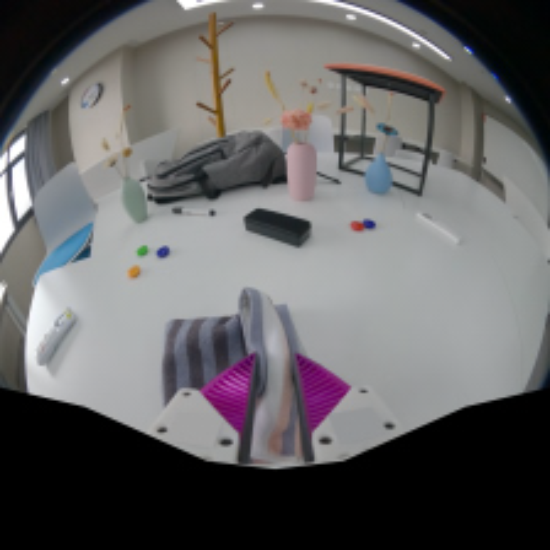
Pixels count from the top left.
What's the z-distance of the spot at (305, 286) from the camera?
A. 0.322 m
B. 0.159 m
C. 0.652 m
A. 0.322 m
What's the z-distance of the spot at (433, 197) from the camera?
A. 0.417 m
B. 0.890 m
C. 0.609 m
D. 0.285 m
C. 0.609 m
What's the z-distance of the spot at (391, 320) from the camera?
A. 0.263 m
B. 0.378 m
A. 0.263 m
What's the z-distance of the spot at (158, 114) from the camera?
A. 4.793 m
B. 1.672 m
C. 2.831 m
D. 8.116 m
B. 1.672 m
What's the z-distance of the spot at (229, 389) from the camera?
A. 0.035 m
B. 0.105 m
C. 0.020 m
D. 0.060 m
B. 0.105 m
